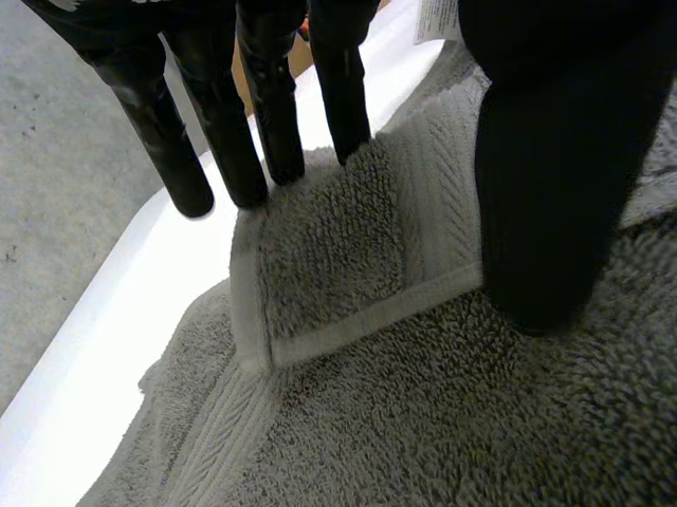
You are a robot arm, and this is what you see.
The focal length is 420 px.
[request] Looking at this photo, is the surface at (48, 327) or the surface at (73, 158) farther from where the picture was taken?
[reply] the surface at (73, 158)
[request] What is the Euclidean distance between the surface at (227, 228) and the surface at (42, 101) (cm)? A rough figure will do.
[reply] 59 centimetres
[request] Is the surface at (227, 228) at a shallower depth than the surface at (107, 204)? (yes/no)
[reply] yes
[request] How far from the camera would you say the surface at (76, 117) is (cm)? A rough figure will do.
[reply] 77 centimetres
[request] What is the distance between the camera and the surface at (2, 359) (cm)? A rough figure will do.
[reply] 52 centimetres
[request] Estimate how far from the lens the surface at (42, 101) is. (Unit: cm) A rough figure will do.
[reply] 72 centimetres
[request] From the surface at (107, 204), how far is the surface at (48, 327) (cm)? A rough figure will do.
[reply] 26 centimetres
